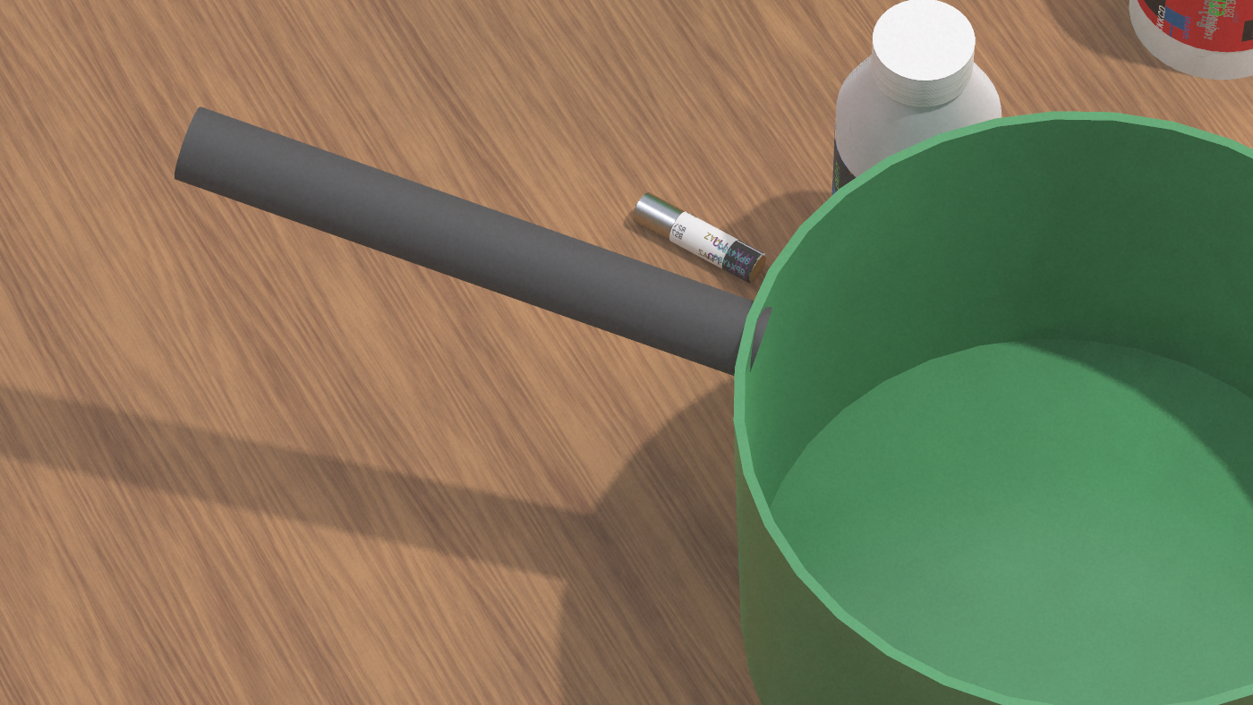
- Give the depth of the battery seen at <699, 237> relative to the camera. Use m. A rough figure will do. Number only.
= 1.4
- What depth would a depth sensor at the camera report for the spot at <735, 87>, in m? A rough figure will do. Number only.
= 1.4
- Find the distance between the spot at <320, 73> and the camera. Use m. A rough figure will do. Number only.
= 1.4
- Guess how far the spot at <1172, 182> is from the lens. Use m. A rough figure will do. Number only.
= 1.3
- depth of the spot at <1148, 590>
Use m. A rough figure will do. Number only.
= 1.3
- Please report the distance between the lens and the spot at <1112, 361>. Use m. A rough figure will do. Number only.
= 1.4
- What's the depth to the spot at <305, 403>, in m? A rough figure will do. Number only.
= 1.4
